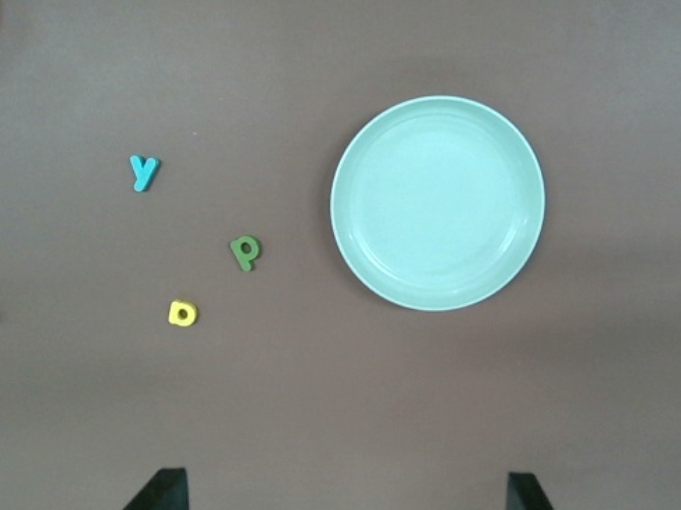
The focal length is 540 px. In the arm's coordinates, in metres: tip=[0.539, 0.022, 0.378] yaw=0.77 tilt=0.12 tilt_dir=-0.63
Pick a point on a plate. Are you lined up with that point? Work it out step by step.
Plate: pixel (438, 194)
Where the gripper would land: (364, 260)
Offset right in the picture ≈ 0.072 m
Offset up in the picture ≈ 0.061 m
Picture right, in the arm's axes = (cos(yaw), sin(yaw)) = (cos(0.77), sin(0.77)) = (0.718, 0.696)
Picture up, in the arm's axes = (-sin(yaw), cos(yaw)) = (-0.696, 0.718)
Move = offset right × picture right + offset up × picture up = 0.072 × (0.718, 0.696) + 0.061 × (-0.696, 0.718) = (0.009, 0.094) m
New position = tip + move = (0.539, 0.022) + (0.009, 0.094) = (0.548, 0.116) m
Length of the move = √(0.009² + 0.094²) = 0.094 m
Lined up (within 0.02 m)? 0.094 ≥ 0.02, so no
